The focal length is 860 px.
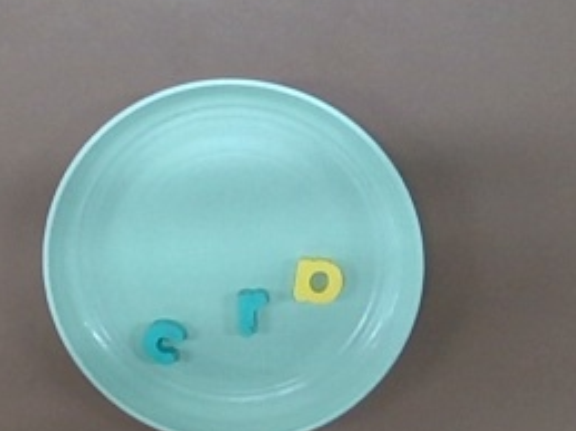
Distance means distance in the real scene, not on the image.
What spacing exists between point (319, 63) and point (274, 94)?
37 mm

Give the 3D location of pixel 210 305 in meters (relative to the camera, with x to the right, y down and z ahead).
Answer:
(-0.043, 0.050, 0.470)

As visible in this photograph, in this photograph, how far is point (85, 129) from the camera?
456 millimetres

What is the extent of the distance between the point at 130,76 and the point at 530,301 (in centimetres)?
24.7

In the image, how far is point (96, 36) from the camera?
447mm

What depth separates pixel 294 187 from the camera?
0.460 m

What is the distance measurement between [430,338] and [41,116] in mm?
244

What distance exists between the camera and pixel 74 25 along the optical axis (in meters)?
0.446

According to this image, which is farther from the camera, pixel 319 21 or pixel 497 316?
pixel 497 316

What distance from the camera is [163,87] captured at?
454 millimetres

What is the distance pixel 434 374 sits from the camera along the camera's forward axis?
48.8cm

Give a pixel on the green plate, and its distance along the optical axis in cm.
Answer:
[123, 198], 45.5 cm

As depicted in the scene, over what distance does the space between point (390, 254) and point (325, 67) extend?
0.102 metres

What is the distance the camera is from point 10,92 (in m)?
0.450

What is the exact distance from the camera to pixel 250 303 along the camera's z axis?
464mm

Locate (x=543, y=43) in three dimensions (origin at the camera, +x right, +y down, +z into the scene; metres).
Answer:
(0.127, -0.086, 0.458)

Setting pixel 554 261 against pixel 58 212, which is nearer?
pixel 58 212
